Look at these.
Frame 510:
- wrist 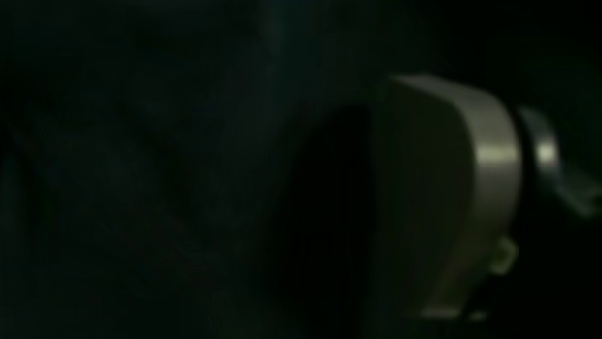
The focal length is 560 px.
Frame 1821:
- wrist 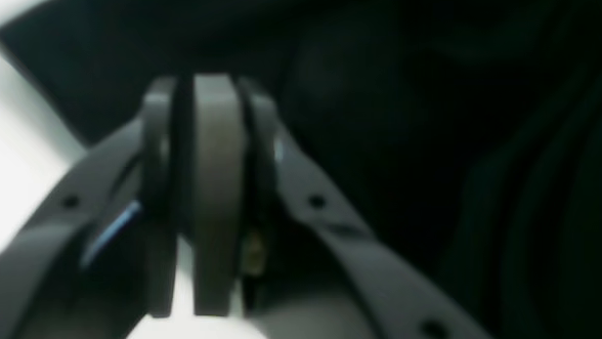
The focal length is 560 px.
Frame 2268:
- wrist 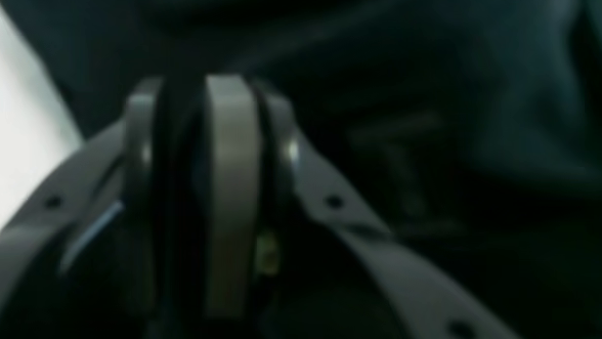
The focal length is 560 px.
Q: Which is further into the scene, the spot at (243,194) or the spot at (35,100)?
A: The spot at (35,100) is more distant.
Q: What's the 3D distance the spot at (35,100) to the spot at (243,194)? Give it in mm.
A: Looks like 167 millimetres.
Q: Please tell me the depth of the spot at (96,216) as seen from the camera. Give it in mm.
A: Maybe 79 millimetres.
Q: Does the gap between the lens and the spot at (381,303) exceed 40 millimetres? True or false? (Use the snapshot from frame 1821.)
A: True
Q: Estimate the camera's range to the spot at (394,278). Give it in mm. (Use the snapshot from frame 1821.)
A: Roughly 74 millimetres.
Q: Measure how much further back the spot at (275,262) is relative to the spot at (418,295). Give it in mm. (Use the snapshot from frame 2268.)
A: Depth difference is 25 millimetres.
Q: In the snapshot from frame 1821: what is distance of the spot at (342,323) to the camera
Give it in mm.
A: It's 73 millimetres away.
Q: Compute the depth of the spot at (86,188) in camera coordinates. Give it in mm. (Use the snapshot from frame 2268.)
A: The spot at (86,188) sits about 83 millimetres away.
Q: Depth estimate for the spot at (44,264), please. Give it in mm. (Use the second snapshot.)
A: It's about 66 millimetres away.
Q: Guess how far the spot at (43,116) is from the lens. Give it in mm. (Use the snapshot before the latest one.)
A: Close to 201 millimetres.
